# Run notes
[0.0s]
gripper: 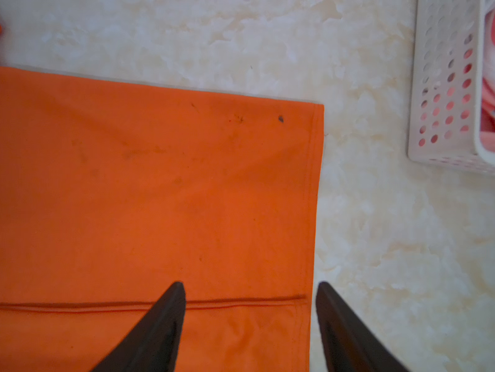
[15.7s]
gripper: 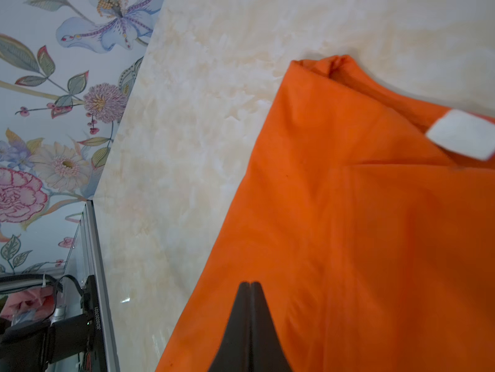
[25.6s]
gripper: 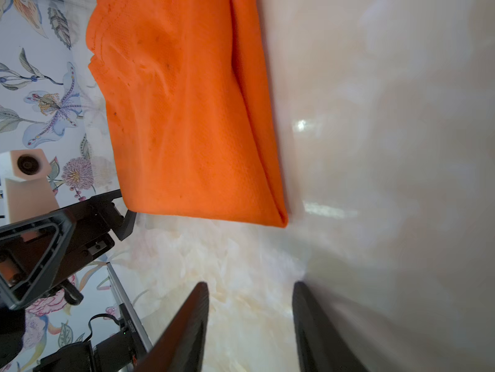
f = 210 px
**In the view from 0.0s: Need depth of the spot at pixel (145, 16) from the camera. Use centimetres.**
23 cm

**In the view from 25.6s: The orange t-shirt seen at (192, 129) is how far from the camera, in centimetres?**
11 cm

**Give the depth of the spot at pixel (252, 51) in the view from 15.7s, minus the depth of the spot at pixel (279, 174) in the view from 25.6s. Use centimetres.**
13 cm

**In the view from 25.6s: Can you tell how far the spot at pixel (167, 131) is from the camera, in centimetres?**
13 cm

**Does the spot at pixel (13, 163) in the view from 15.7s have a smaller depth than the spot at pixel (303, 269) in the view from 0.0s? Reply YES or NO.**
NO

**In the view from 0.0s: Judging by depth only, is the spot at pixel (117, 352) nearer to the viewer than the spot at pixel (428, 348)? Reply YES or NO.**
YES

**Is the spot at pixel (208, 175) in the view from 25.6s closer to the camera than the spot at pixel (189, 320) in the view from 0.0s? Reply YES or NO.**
YES

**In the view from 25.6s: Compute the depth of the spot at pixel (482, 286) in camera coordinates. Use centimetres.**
5 cm

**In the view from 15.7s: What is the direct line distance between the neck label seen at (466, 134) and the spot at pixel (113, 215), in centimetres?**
52 cm

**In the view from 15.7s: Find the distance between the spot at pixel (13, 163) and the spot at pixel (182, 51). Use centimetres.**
47 cm

